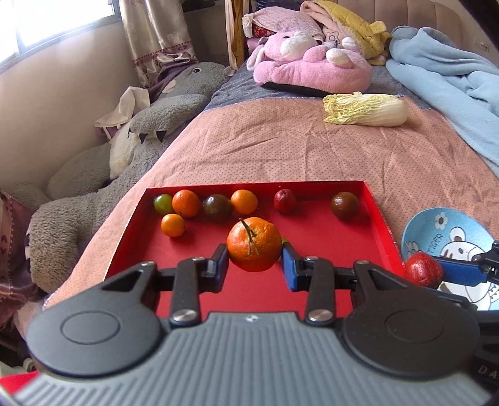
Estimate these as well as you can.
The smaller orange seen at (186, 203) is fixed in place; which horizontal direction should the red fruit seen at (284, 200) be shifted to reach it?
left

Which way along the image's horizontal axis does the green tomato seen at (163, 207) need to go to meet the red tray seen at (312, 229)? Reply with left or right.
right

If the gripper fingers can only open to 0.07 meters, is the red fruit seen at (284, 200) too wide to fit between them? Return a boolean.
false

